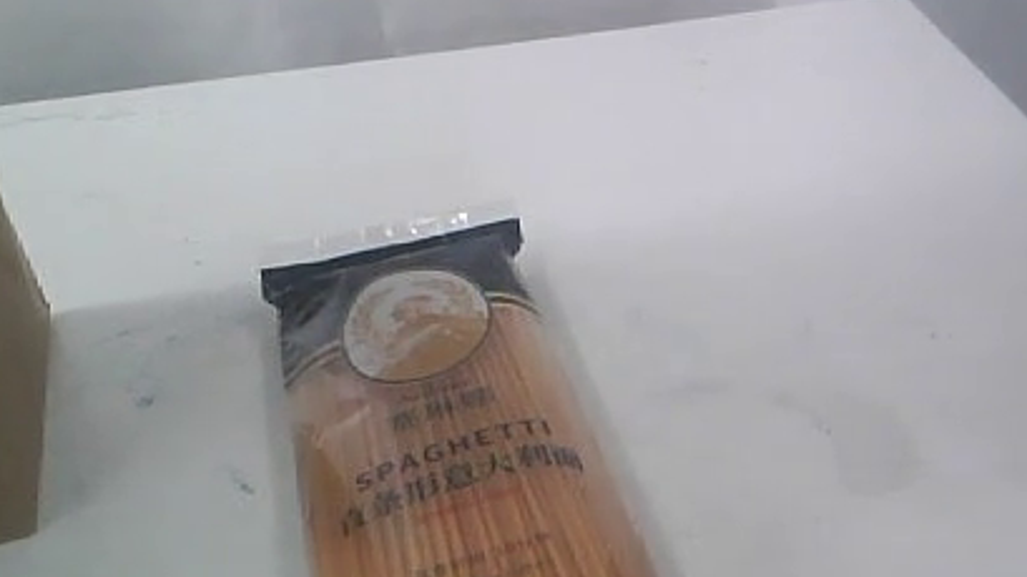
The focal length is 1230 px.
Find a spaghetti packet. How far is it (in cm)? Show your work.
Position in the image: (470, 530)
Edges: (313, 575), (634, 529)
Apparent size = sqrt((634 - 313)^2 + (575 - 529)^2) = 324 px
Actual size ≈ 9.0 cm
Depth = focal length * actual size / apparent size = 1230 * 9.0 / 324 = 34.2 cm
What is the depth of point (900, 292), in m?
0.466
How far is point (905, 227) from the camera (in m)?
0.504
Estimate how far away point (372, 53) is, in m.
0.785
